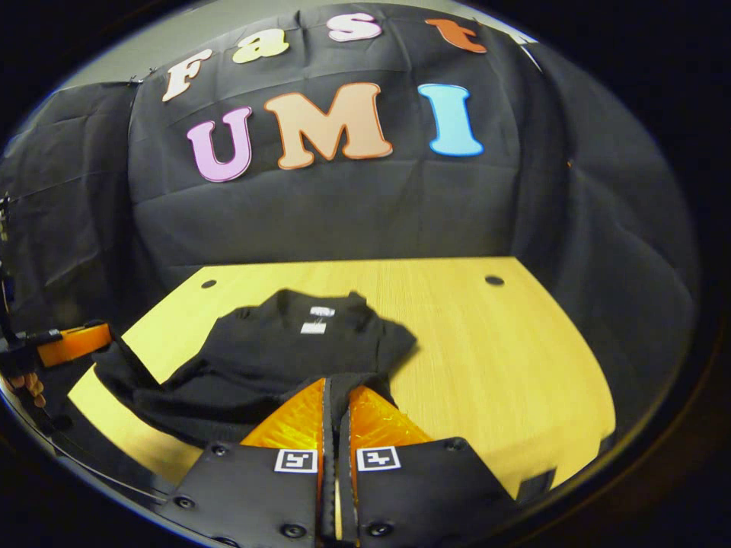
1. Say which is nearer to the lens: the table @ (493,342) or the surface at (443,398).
The surface at (443,398).
